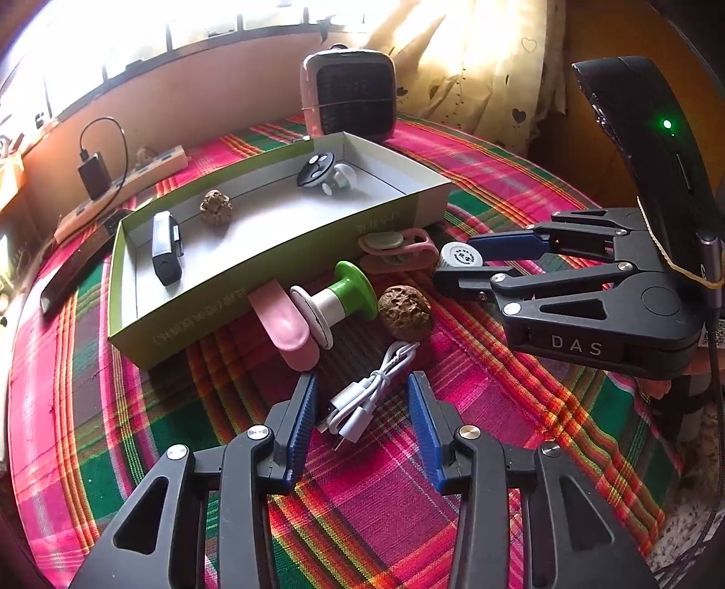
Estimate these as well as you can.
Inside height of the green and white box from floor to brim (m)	0.035 metres
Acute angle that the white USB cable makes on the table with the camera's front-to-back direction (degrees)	33°
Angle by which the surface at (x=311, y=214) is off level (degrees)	1°
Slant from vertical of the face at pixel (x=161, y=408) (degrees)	90°
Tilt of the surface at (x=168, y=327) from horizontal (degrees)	90°
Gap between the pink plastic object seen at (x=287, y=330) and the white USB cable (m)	0.017 metres
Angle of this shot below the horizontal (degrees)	49°
